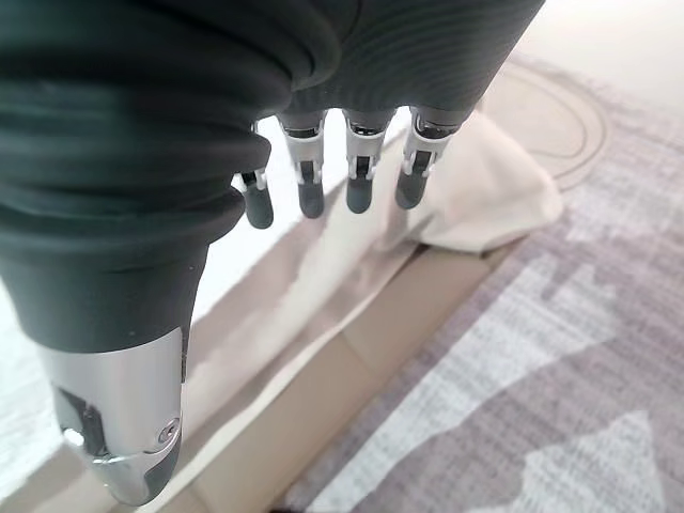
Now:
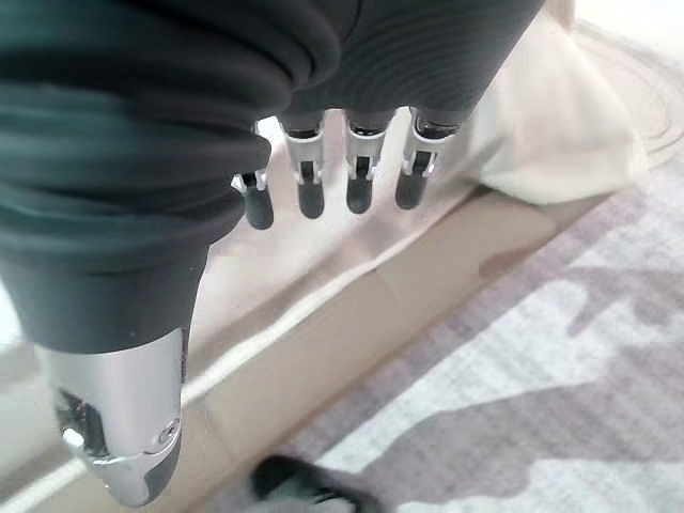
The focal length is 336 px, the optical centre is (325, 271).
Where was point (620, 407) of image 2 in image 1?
[566, 411]
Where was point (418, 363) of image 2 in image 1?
[392, 396]
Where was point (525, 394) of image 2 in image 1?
[485, 412]
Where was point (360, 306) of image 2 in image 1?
[329, 370]
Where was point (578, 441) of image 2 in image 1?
[536, 449]
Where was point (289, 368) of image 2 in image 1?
[269, 441]
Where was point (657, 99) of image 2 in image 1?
[572, 120]
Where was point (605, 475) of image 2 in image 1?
[562, 476]
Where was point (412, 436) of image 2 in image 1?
[391, 470]
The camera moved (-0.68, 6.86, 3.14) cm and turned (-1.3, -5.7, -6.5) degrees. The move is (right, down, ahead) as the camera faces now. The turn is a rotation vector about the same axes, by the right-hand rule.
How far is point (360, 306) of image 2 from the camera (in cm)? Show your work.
In image 1: (329, 370)
Lens distortion: small
Without the rotation = (329, 370) rotated by (1.3, 5.7, 6.5) degrees = (352, 364)
Parallax in y = 364 - 306 = 58 px
Pixels from centre = 364 - 271 = 93 px
Depth = (focal length · move down - pixels from centre · move ahead) / parallax = (336 · 6.86 - 93 · 3.14) / 58 = (2304.96 - 292.02) / 58 = 2012.94 / 58 = 34.7 cm
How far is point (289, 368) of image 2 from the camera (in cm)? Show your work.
In image 1: (269, 441)
Lens distortion: small
Without the rotation = (269, 441) rotated by (1.3, 5.7, 6.5) degrees = (285, 424)
Parallax in y = 424 - 368 = 56 px
Pixels from centre = 424 - 271 = 153 px
Depth = (focal length · move down - pixels from centre · move ahead) / parallax = (336 · 6.86 - 153 · 3.14) / 56 = (2304.96 - 480.42) / 56 = 1824.54 / 56 = 32.6 cm
